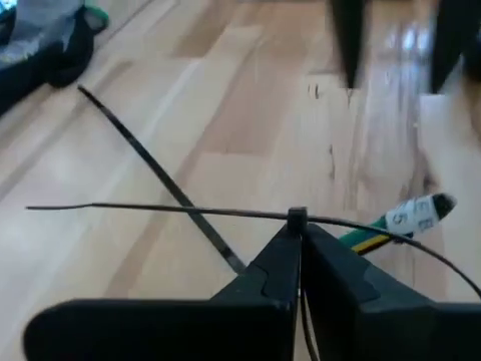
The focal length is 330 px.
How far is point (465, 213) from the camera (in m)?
0.144
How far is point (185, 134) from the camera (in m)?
0.212
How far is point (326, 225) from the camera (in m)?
0.151
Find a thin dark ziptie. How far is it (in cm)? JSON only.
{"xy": [218, 242], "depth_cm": 15.6}
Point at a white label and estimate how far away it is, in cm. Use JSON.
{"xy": [412, 219], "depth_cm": 11.4}
